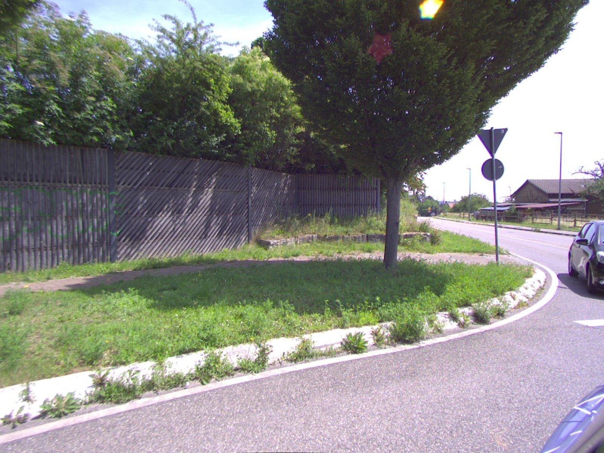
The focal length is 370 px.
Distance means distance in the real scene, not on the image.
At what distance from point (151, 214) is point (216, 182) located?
256 centimetres

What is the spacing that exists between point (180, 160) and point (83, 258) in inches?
153

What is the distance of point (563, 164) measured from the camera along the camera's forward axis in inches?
1290

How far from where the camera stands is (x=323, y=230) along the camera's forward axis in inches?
614

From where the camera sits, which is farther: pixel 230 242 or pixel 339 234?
pixel 339 234

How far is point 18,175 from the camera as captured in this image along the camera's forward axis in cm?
816

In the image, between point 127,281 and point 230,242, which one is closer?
point 127,281

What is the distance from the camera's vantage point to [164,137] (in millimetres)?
10382

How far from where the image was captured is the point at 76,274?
813 cm

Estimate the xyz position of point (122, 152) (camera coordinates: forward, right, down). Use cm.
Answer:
(988, -484, -193)

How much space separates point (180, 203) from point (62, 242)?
342 centimetres

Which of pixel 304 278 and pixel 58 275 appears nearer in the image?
pixel 304 278

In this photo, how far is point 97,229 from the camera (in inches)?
373

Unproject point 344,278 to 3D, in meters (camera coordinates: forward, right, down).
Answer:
(7.37, 0.82, 0.97)

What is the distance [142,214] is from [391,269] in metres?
6.92

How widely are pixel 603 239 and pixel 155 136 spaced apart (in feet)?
36.3

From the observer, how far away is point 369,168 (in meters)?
8.75

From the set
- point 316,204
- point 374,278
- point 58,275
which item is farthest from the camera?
point 316,204

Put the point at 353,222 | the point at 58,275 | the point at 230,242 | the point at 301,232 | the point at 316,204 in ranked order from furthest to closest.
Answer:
the point at 316,204 → the point at 353,222 → the point at 301,232 → the point at 230,242 → the point at 58,275

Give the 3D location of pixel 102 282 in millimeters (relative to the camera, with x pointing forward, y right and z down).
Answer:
(7242, -3943, 1064)

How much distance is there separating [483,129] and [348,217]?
27.4ft

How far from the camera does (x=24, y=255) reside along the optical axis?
27.2ft

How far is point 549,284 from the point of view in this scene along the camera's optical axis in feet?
28.0
